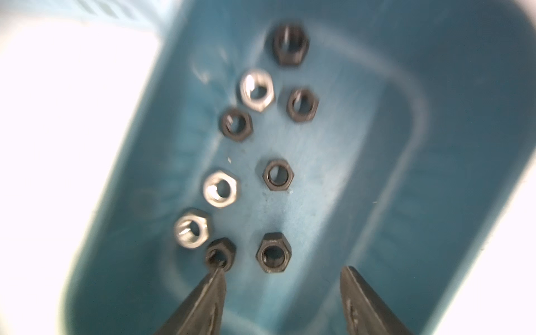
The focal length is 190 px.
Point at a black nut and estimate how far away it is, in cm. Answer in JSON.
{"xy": [274, 254], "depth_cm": 14.4}
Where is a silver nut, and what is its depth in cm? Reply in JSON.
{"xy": [257, 78], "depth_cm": 13.5}
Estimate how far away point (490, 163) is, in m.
0.096
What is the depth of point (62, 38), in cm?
13.9
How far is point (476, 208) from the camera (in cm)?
9.6
